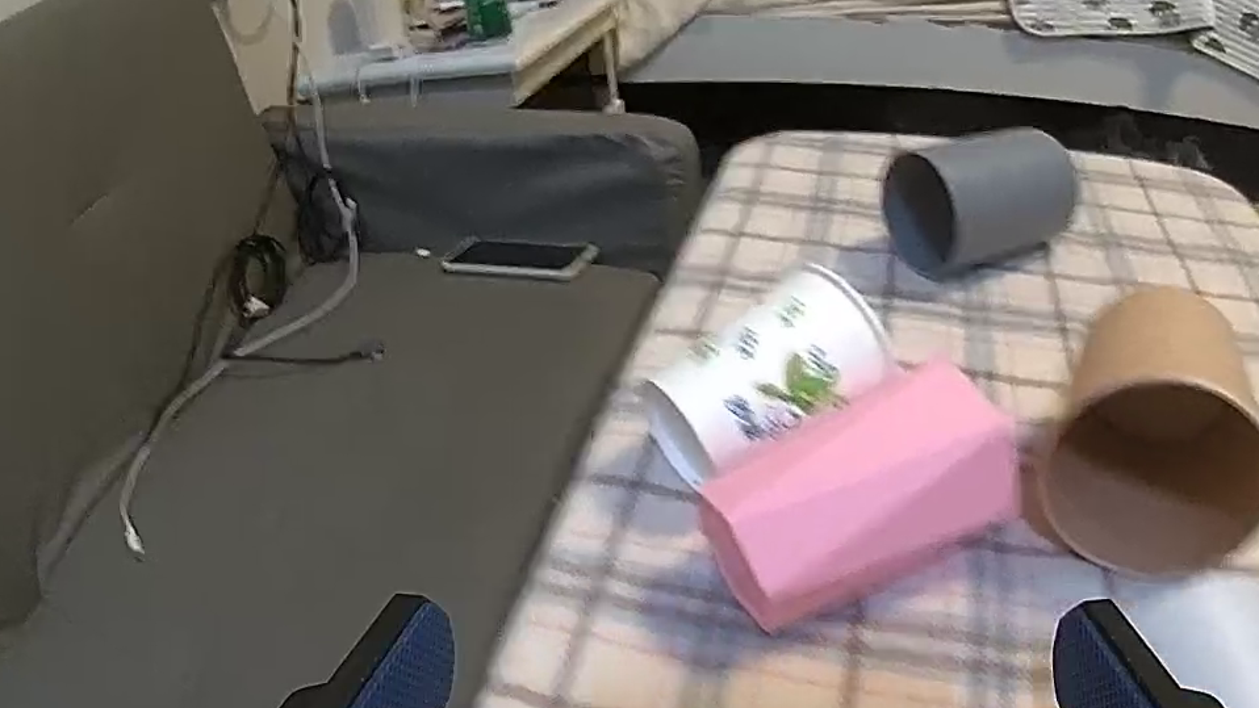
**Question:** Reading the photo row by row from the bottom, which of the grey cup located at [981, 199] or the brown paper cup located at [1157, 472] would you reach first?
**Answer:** the brown paper cup

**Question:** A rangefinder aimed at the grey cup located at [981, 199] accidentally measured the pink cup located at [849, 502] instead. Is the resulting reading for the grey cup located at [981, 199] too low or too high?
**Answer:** too low

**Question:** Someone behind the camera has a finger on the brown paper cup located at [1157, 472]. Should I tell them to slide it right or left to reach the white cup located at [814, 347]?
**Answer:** left

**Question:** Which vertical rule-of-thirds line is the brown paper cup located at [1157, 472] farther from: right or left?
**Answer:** left

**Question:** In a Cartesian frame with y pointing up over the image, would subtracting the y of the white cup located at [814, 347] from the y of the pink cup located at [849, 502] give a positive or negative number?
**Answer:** negative

